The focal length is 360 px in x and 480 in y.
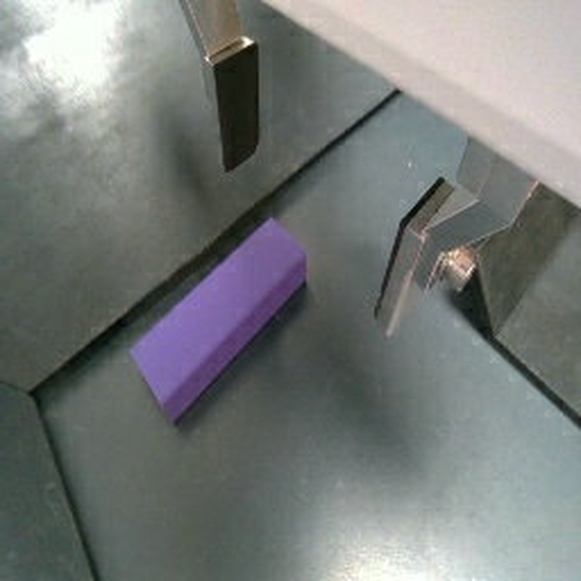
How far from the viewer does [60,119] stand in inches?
7.48

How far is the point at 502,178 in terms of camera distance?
0.088 m

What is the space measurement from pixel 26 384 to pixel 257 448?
0.407 ft

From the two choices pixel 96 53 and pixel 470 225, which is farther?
pixel 96 53

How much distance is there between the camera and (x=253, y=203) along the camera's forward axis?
239 millimetres

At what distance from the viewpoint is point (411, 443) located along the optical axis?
175mm

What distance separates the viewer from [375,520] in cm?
16.0

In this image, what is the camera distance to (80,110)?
0.194 m

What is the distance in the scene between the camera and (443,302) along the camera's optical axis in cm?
21.1

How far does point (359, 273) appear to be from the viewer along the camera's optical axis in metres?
0.223

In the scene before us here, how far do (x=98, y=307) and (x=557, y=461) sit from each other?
243mm

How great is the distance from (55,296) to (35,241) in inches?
0.92

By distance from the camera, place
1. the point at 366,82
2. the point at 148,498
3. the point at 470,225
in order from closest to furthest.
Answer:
the point at 470,225 < the point at 148,498 < the point at 366,82

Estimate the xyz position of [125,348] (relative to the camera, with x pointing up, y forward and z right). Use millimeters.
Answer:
(-24, 205, -91)

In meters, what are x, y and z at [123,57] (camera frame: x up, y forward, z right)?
(0.102, 0.204, -0.093)

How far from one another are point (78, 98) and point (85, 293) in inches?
3.18

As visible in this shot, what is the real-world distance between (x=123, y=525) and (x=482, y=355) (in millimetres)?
194

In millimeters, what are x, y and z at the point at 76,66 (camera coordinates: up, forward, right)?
(93, 193, -114)

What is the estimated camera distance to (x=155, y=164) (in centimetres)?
21.2

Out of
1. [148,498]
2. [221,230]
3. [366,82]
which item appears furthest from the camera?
[366,82]

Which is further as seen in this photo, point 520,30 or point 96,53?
point 96,53

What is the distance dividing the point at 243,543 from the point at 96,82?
7.78 inches
